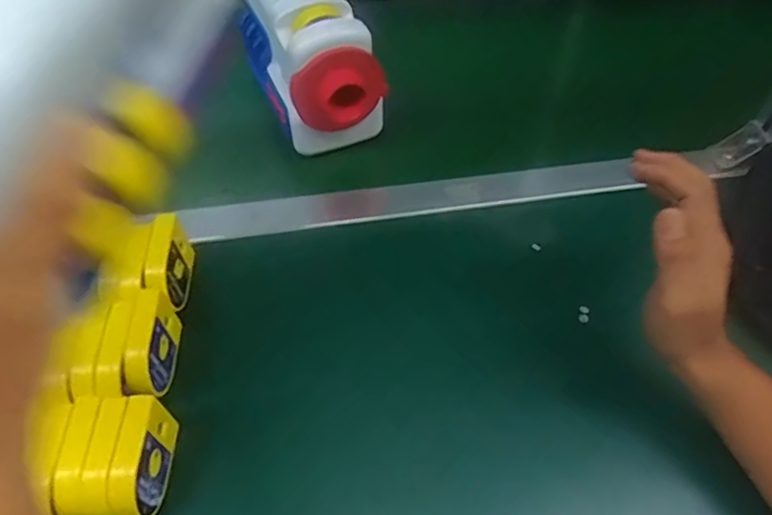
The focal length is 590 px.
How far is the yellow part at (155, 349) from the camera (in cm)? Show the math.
Edge pixels: (159, 292), (143, 393)
Real span: about 7.7 cm
Span in pixels = sqrt((159 - 143)^2 + (393 - 292)^2) = 102 px
Depth = focal length * real span / span in pixels = 590 * 7.7 / 102 = 44.5 cm
